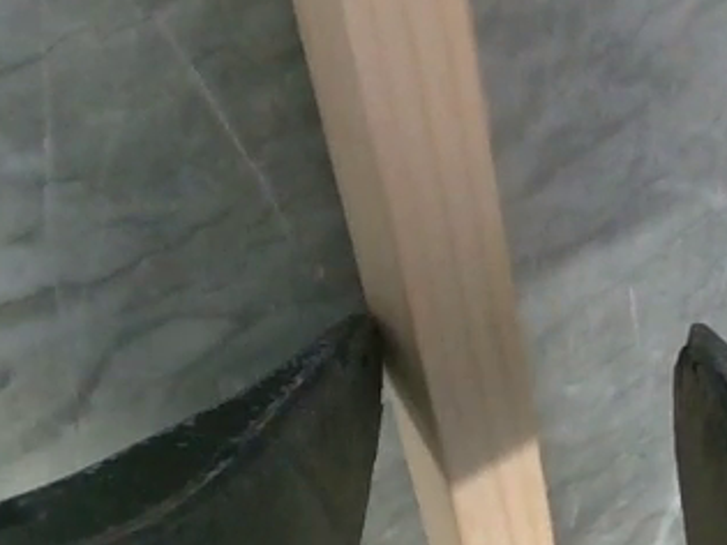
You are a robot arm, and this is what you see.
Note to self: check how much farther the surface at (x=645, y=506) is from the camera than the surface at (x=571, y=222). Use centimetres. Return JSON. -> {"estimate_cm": 3.9}
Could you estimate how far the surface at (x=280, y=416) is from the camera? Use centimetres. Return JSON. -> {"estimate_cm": 10.6}
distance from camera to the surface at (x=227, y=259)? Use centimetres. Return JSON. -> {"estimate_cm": 14.3}
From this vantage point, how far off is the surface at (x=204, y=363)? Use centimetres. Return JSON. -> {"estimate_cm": 14.9}
